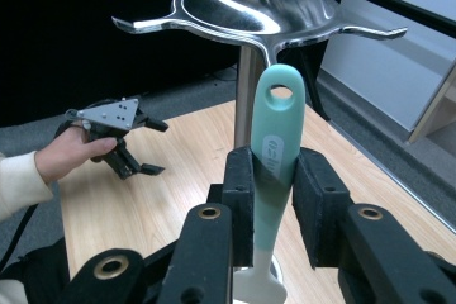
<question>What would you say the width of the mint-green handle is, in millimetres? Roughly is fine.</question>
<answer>about 15 mm</answer>
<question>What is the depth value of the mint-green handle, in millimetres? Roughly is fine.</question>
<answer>about 89 mm</answer>
